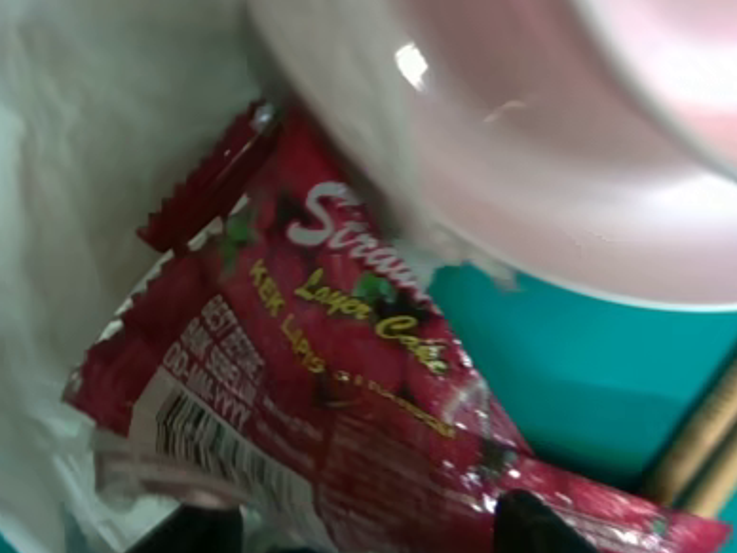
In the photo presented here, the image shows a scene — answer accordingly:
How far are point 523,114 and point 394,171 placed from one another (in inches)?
1.27

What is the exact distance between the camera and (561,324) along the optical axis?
0.13 m

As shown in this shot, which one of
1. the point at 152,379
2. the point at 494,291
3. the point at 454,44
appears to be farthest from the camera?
the point at 494,291

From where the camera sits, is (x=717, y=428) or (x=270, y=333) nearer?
(x=270, y=333)

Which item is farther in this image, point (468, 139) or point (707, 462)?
point (707, 462)

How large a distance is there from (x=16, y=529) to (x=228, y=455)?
1.76 inches

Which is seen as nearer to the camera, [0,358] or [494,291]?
[0,358]

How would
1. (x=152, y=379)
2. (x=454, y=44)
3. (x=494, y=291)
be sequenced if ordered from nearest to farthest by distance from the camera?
(x=152, y=379) < (x=454, y=44) < (x=494, y=291)

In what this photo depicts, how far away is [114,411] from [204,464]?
0.01m

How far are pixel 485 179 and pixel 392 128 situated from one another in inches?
1.00

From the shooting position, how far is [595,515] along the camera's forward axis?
12.1 cm

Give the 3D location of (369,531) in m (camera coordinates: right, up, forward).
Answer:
(0.000, -0.039, 0.093)

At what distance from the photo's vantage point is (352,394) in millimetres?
97

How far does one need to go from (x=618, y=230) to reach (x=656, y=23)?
0.122ft

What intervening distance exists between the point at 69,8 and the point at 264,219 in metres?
0.04

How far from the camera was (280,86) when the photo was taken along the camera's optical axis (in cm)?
9.5

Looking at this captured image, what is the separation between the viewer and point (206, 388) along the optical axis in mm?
82

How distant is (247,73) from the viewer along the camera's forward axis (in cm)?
9.4

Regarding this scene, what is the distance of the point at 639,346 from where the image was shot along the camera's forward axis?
0.449ft

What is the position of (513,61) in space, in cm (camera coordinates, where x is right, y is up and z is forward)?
(2.5, 3.8, 10.9)

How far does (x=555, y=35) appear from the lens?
0.354ft

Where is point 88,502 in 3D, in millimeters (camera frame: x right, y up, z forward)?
(-47, -38, 103)

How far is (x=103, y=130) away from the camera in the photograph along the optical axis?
0.09 m
